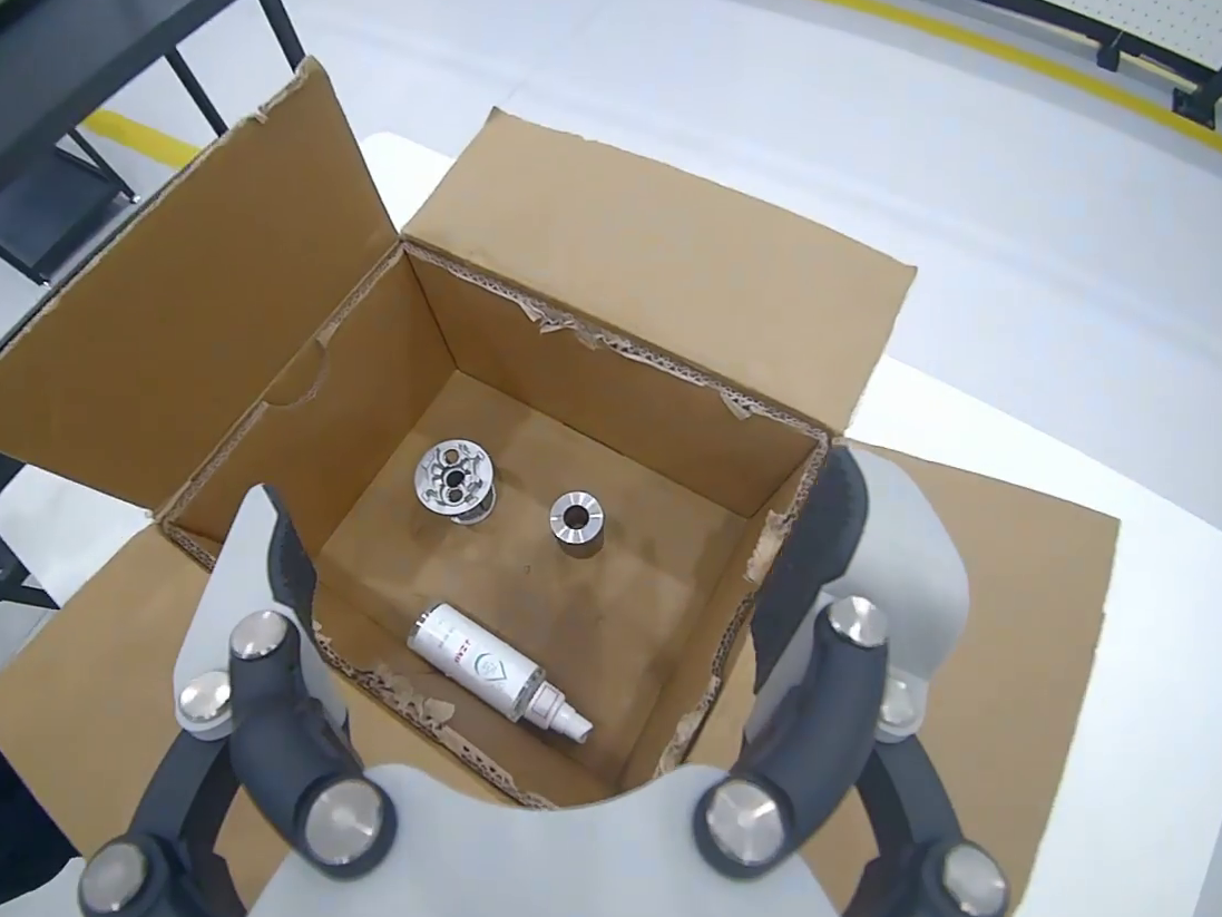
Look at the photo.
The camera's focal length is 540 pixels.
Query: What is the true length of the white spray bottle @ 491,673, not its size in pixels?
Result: 13.4 centimeters
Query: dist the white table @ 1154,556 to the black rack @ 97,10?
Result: 117.9 centimeters
